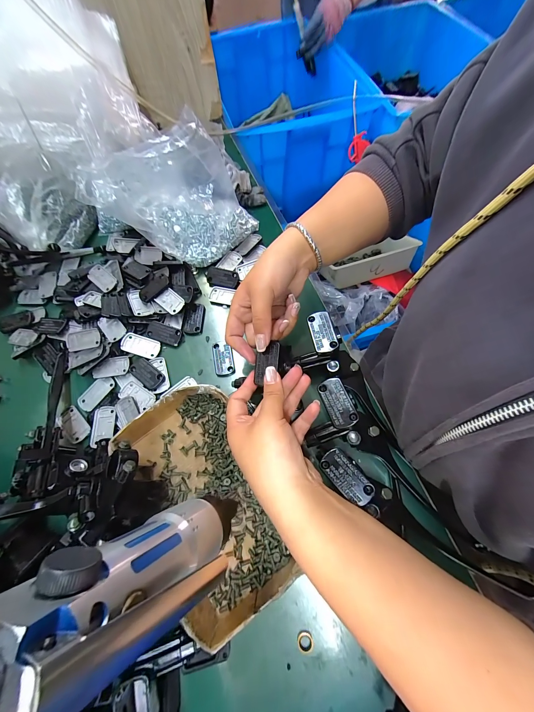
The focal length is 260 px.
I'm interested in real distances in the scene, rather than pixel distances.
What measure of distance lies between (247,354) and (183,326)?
146mm

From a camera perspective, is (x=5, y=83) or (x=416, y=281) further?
(x=5, y=83)

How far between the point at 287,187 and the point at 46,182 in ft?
1.784

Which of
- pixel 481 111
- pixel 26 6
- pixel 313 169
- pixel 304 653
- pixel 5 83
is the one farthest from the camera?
pixel 313 169

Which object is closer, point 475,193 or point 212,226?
point 475,193

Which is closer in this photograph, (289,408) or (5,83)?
(289,408)

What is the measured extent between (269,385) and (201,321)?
0.184m

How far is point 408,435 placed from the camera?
0.228m

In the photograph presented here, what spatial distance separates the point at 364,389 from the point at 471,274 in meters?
0.176

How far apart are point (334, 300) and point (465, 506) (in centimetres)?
42.9

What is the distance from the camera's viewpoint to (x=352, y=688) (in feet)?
0.791

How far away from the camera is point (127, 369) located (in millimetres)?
359

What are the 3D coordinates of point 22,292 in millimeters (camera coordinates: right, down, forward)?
(-394, -103, 416)

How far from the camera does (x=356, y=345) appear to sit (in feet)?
1.686

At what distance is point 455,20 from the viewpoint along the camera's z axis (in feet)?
2.919

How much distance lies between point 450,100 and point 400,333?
0.725 feet

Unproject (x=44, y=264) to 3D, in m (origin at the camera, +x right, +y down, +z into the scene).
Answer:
(-0.359, -0.148, 0.415)

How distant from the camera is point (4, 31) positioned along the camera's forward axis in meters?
0.311

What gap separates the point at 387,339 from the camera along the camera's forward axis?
401 mm

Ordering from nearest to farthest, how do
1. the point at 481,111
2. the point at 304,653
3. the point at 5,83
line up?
the point at 481,111 → the point at 304,653 → the point at 5,83

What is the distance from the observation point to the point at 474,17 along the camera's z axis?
2.911 ft

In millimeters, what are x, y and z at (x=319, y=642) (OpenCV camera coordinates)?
(52, 283, 254)

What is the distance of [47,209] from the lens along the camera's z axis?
41.1 centimetres
